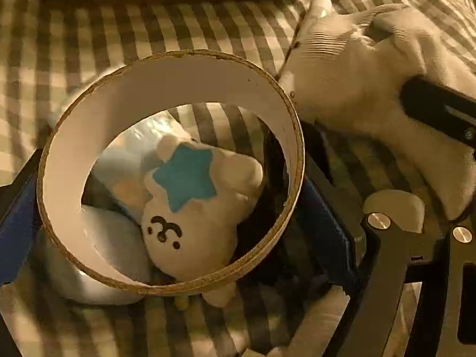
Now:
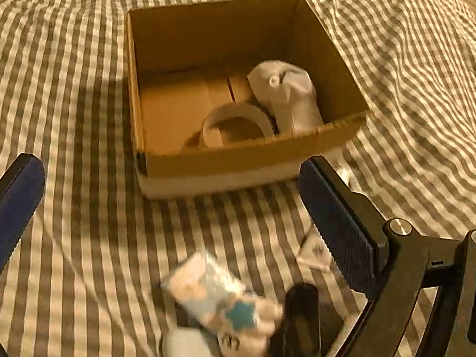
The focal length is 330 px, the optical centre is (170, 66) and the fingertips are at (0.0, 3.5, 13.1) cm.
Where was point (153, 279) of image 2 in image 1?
[41, 116]
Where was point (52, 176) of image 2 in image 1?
out of view
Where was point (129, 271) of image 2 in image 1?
[4, 99]
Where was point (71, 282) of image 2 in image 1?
out of view
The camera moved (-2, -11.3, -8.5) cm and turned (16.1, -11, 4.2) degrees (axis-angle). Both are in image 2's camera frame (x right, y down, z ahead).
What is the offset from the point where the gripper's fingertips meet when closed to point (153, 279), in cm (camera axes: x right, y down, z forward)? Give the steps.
Same point in image 1: (41, 116)
Lens distortion: too large to triangulate
Estimated depth ≈ 25.1 cm
Right of the camera ≈ -1.5 cm
Down from the camera ≈ 19.1 cm
From the fingertips = (right, down, depth) − fingertips = (-1.5, 19.1, 25.1) − (0.0, 3.5, 13.1) = (-1.5, 15.6, 12.0) cm
Between the fingers? no
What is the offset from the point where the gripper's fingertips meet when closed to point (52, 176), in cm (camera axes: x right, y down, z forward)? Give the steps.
Same point in image 1: out of view, so can't triangulate
Estimated depth ≈ 31.0 cm
Right of the camera ≈ -12.2 cm
Down from the camera ≈ 11.3 cm
From the fingertips = (right, down, depth) − fingertips = (-12.2, 11.3, 31.0) − (0.0, 3.5, 13.1) = (-12.2, 7.8, 17.9) cm
Between the fingers? no
